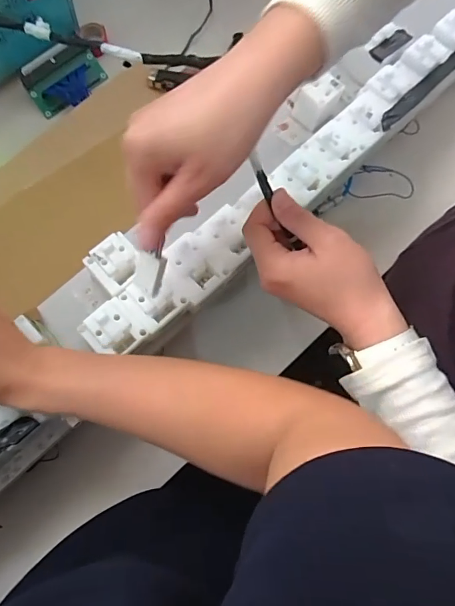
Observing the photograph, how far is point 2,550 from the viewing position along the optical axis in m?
0.384

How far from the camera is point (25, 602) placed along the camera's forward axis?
0.258 metres

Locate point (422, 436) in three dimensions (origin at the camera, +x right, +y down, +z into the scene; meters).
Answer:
(0.124, 0.088, 0.309)

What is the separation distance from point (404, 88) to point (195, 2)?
1.227ft

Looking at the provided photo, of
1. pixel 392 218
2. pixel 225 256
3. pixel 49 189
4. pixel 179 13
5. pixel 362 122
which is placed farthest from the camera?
pixel 179 13

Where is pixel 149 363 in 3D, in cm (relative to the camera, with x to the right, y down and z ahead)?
(-5.9, 4.4, 30.7)

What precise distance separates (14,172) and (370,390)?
1.474ft

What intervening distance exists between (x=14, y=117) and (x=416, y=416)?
22.82 inches

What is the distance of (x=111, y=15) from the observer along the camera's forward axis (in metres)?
0.616

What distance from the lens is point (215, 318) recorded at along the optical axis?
525mm

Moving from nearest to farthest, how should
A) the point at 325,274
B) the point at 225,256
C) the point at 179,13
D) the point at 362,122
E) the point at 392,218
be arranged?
1. the point at 325,274
2. the point at 225,256
3. the point at 362,122
4. the point at 392,218
5. the point at 179,13

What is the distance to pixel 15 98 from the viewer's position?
0.538m

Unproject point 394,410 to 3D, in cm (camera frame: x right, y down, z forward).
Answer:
(11.2, 7.4, 32.0)

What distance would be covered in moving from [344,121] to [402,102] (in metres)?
0.061

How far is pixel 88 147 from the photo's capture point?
0.517 m

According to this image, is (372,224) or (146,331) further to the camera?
(372,224)

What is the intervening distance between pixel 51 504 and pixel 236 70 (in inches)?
16.76

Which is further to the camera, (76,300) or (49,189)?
(49,189)

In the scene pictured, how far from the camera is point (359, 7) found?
0.258 meters

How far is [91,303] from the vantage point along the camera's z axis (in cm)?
39.6

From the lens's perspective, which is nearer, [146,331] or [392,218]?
[146,331]

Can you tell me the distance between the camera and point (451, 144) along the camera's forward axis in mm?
584

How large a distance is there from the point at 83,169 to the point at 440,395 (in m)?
0.447
